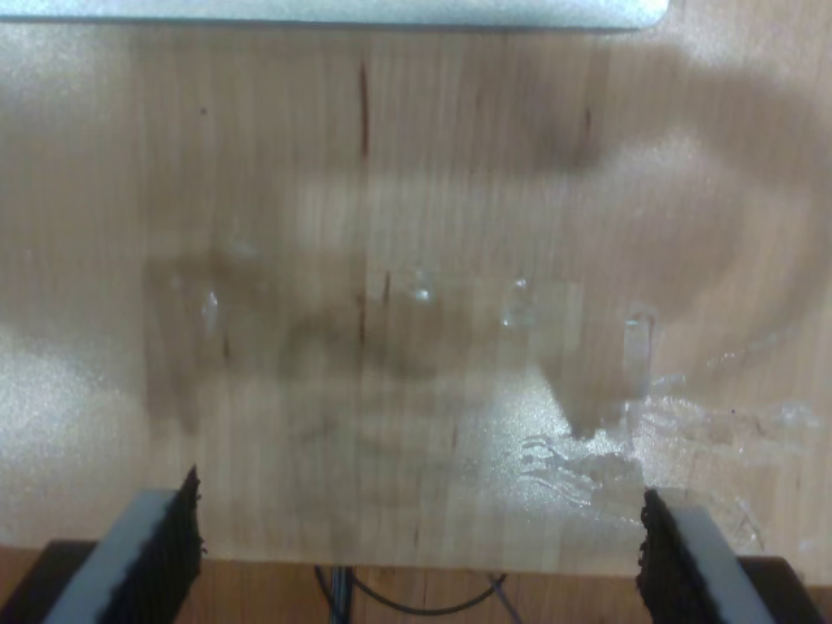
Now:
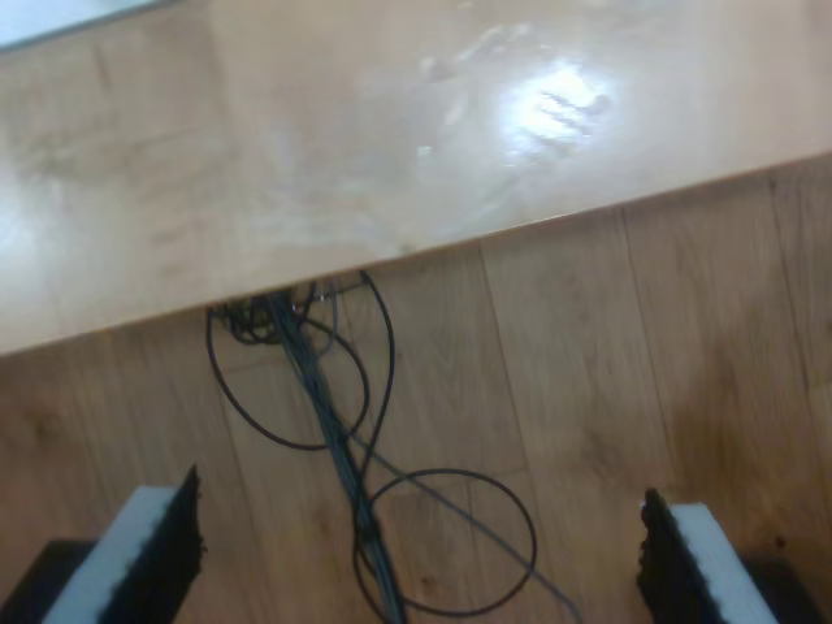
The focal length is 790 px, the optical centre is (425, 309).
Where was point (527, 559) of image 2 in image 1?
out of view
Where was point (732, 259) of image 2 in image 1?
out of view
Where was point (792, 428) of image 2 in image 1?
out of view
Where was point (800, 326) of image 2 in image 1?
out of view
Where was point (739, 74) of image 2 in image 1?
out of view
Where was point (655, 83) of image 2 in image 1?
out of view
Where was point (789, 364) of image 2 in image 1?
out of view
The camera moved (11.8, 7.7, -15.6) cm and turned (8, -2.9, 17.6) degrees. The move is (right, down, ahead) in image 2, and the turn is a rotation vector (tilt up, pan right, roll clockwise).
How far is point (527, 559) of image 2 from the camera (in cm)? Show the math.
In image 1: out of view, so can't triangulate
Depth by eye ≈ 82.6 cm
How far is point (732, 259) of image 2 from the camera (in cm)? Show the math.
In image 1: out of view, so can't triangulate
Depth by eye ≈ 79.9 cm
